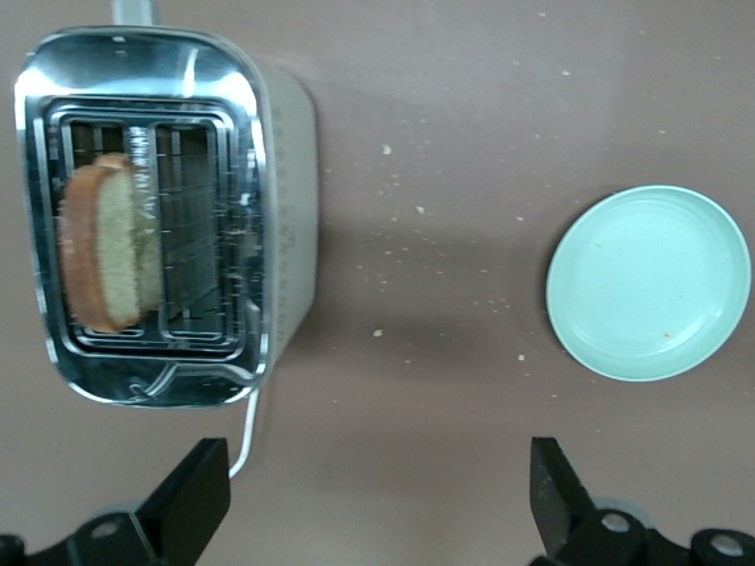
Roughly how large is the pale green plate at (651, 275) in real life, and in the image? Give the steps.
Physical size ≈ 19.9 cm
Edge pixels: (548, 283), (750, 283)
Size in the image = 750 - 548 = 202 px
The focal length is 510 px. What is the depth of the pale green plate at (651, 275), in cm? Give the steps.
Depth = focal length × physical size / size in the image = 510 × 19.9 / 202 = 50.2 cm
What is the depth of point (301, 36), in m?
0.466
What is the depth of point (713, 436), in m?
0.557
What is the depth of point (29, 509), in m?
0.575
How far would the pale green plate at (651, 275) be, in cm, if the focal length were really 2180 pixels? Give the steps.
Depth = focal length × physical size / size in the image = 2180 × 19.9 / 202 = 214.8 cm
